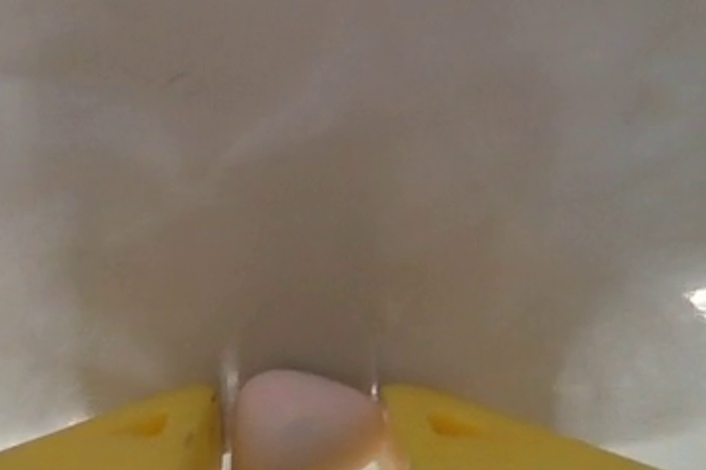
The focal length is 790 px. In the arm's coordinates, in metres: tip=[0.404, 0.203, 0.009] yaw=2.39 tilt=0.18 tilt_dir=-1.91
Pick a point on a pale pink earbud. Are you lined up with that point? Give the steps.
Pale pink earbud: at (298, 442)
Spot straight below the gripper: (299, 423)
Error right in the image ≈ 0.000 m
Error up in the image ≈ 0.003 m
Image right, in the arm's axes = (cos(yaw), sin(yaw)) = (cos(2.39), sin(2.39)) = (-0.731, 0.683)
Image up, in the arm's axes = (-sin(yaw), cos(yaw)) = (-0.683, -0.731)
Move = error right * image right + error up * image up = 0.000 * (-0.731, 0.683) + 0.003 * (-0.683, -0.731) = (-0.002, -0.002) m
Target = tip + move = (0.404, 0.203) + (-0.002, -0.002) = (0.402, 0.201) m
Length of the move = sqrt((-0.002)^2 + (-0.002)^2) = 0.003 m
Lined up (within 0.02 m)? 0.003 < 0.02, so yes
